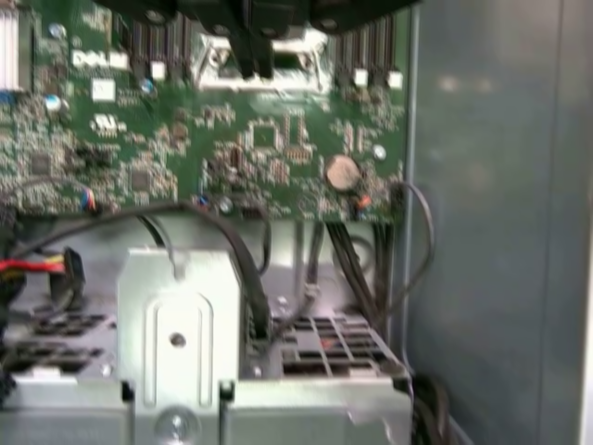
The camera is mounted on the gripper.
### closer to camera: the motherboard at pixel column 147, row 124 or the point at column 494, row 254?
The point at column 494, row 254

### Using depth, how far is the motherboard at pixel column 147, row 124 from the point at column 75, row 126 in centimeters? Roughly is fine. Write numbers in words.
Four centimetres

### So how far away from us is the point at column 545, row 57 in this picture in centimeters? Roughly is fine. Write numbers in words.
Twelve centimetres

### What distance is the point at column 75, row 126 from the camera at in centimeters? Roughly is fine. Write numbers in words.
Twenty-two centimetres

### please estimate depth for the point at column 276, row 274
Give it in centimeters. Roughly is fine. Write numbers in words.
Twenty-four centimetres

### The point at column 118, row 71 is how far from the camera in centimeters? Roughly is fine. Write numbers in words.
Twenty-two centimetres

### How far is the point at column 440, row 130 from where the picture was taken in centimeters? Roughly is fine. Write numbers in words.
Nineteen centimetres

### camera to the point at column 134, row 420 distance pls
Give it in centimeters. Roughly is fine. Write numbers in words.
Fifteen centimetres

